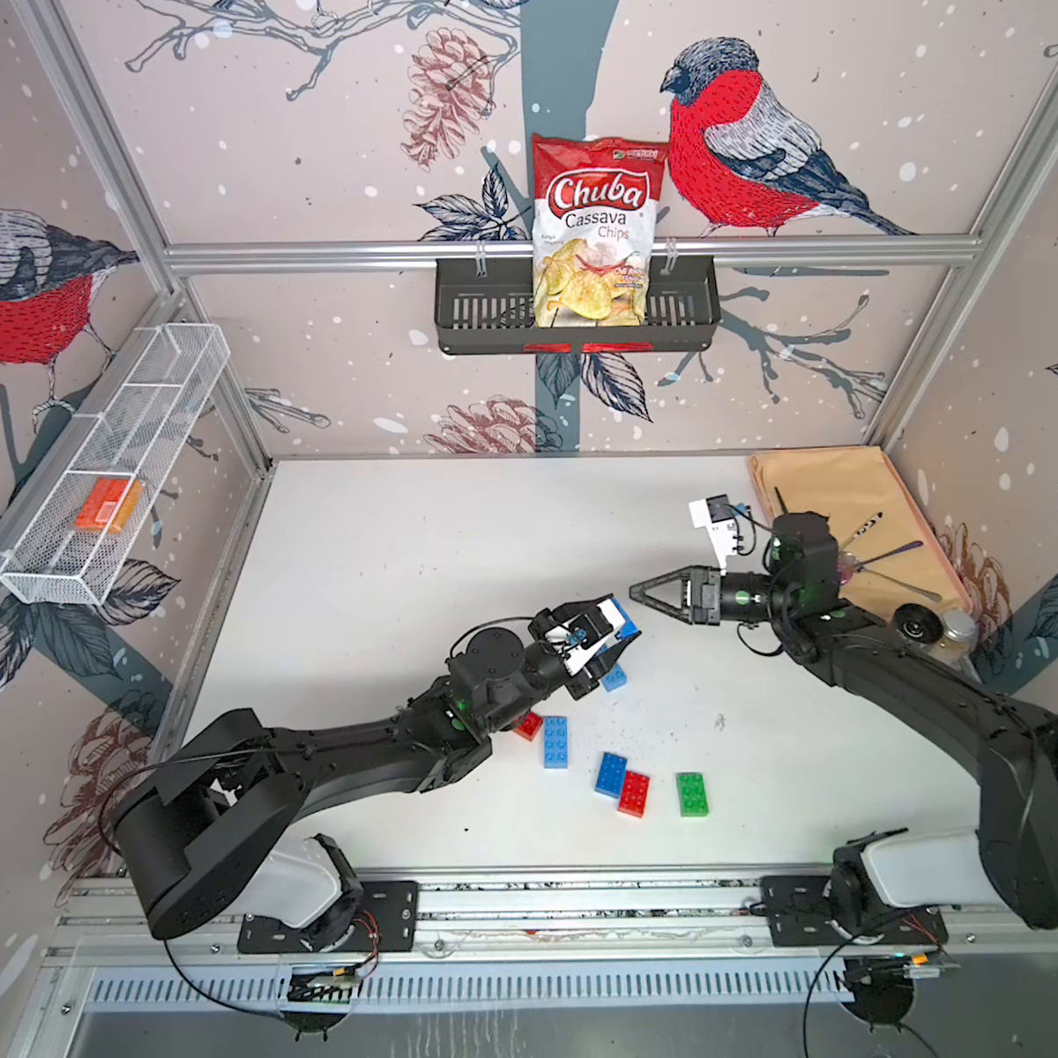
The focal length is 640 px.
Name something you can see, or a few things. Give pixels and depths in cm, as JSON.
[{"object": "blue small lego brick", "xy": [612, 769], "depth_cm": 84.1}, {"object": "orange block in basket", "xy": [108, 507], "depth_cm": 72.2}, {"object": "silver spoon", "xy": [851, 562], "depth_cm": 105.6}, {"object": "silver lid shaker", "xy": [959, 626], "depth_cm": 86.8}, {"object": "chuba cassava chips bag", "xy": [594, 200], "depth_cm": 86.6}, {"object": "green lego brick", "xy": [692, 800], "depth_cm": 81.5}]
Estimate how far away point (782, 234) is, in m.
0.965
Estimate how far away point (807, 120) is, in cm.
85.0
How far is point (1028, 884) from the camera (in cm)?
43.7
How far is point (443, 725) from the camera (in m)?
0.645
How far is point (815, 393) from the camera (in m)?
1.200
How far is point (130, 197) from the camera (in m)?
0.860
